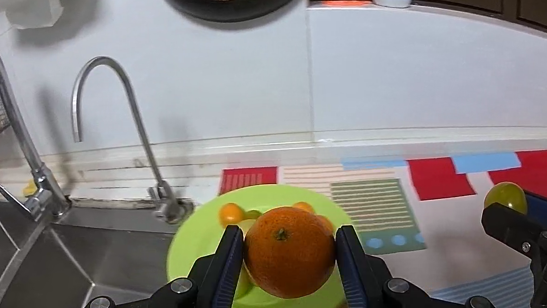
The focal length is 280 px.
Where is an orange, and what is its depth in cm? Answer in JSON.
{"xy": [288, 245], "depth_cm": 10.7}
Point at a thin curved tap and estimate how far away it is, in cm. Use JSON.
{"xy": [171, 210], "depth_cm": 38.7}
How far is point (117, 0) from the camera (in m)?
0.307
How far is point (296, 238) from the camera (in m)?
0.108
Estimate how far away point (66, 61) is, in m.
0.350
